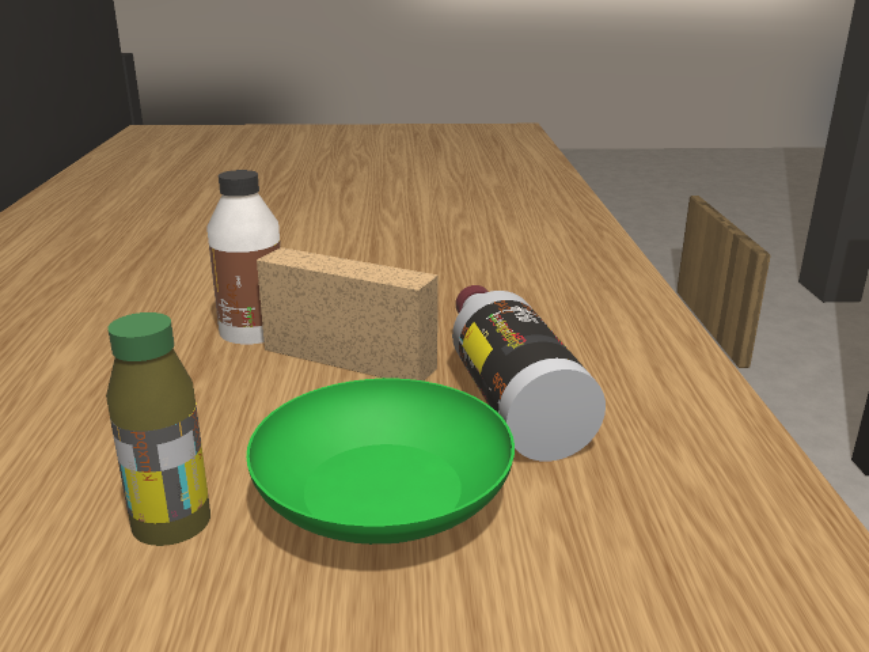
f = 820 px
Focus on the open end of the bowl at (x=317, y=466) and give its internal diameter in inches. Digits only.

6

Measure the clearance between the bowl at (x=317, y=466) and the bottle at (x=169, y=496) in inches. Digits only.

1

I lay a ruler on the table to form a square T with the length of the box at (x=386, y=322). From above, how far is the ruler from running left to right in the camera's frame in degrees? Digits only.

65

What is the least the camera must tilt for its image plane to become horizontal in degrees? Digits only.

65

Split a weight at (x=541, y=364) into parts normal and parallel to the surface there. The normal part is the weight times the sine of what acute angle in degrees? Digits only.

76

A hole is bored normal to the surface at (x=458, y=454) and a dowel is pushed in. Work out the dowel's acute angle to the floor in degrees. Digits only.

57

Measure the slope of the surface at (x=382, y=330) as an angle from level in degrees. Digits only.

90

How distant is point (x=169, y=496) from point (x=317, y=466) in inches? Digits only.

4

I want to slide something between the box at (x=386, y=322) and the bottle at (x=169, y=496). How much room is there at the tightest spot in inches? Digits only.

7

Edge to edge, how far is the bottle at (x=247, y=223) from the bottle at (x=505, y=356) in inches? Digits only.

6

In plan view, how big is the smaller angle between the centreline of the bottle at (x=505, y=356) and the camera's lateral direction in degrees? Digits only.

76

